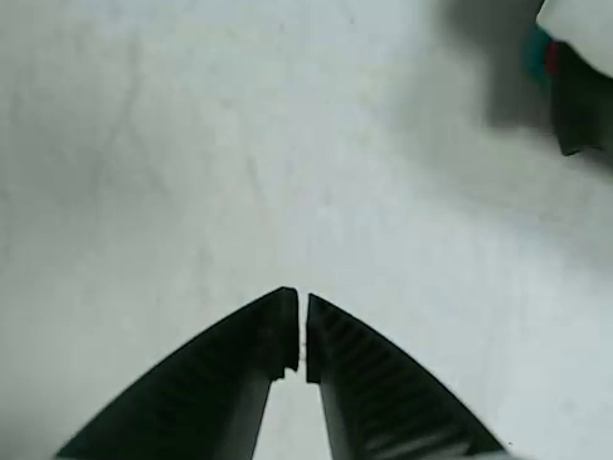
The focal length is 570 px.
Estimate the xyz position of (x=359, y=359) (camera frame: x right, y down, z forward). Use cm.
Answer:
(1.0, 2.5, 10.8)

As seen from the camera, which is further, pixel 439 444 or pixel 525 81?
pixel 525 81

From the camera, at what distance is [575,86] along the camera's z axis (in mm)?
212

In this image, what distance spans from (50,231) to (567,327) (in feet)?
0.737

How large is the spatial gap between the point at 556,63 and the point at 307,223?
120mm

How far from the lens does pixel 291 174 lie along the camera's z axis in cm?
25.0

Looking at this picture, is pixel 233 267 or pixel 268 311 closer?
pixel 268 311

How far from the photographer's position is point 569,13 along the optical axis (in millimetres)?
207

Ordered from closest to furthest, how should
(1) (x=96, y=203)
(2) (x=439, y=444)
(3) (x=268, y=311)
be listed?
(2) (x=439, y=444) < (3) (x=268, y=311) < (1) (x=96, y=203)

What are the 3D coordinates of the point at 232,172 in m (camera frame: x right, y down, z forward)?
(-0.032, -0.025, 0.248)

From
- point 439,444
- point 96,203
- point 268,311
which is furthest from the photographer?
point 96,203

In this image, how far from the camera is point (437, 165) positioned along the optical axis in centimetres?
25.6

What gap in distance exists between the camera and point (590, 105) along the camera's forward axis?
20.8 cm

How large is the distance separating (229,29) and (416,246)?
0.128 m

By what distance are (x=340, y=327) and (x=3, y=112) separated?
0.195 metres

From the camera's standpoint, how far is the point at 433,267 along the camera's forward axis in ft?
0.814

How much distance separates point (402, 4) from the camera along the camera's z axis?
0.267m

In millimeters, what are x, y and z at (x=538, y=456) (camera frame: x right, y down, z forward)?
(99, 96, 239)

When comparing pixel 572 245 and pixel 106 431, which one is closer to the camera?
pixel 106 431

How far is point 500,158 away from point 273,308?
0.171 metres

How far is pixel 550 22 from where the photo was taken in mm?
215

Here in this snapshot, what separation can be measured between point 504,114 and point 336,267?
0.353ft

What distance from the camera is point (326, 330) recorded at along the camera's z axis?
11.8 centimetres
